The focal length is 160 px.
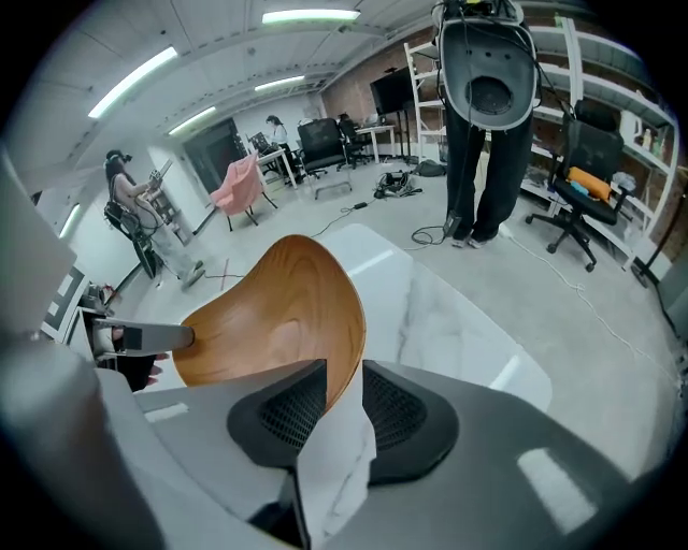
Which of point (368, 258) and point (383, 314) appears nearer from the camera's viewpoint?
point (383, 314)

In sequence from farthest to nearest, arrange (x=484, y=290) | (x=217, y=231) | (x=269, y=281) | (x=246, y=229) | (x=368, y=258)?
(x=217, y=231), (x=246, y=229), (x=484, y=290), (x=368, y=258), (x=269, y=281)

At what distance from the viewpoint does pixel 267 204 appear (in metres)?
2.47

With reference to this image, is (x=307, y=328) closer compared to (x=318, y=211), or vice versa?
(x=307, y=328)

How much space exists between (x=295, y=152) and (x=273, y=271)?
3.54m

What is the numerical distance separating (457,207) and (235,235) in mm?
2325

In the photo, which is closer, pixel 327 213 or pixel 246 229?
pixel 327 213

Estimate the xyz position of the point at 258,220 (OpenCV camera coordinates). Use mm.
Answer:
(-1166, -811, 1987)

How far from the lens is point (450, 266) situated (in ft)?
2.58

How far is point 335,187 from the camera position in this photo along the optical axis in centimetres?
218.5

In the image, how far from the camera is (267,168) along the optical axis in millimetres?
3435

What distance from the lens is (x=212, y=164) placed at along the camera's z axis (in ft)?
13.08

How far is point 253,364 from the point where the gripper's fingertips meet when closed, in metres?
0.12

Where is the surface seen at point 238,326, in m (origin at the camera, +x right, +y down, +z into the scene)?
(-0.134, 0.058, 0.180)

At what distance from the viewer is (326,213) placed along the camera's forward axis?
157.5 centimetres

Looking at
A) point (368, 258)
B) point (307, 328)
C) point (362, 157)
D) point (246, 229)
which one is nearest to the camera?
point (307, 328)

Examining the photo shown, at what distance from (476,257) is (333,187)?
2.10m

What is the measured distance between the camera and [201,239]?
2406 millimetres

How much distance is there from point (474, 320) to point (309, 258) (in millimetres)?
236

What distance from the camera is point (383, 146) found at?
3072 millimetres

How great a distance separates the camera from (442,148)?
1664 mm

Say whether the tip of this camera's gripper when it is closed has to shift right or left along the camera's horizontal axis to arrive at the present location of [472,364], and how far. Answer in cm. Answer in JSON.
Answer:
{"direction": "right", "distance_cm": 15.8}

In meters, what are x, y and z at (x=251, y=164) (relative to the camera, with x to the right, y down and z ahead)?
(-1.184, -1.467, 1.638)

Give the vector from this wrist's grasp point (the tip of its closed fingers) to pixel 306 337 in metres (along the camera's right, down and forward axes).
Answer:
(-0.032, 0.007, 0.054)

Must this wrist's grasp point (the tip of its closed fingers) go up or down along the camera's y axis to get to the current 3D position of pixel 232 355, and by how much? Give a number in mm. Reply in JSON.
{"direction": "down", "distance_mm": 36}

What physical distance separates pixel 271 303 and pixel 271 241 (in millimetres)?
1434

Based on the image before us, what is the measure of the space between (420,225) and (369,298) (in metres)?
1.09
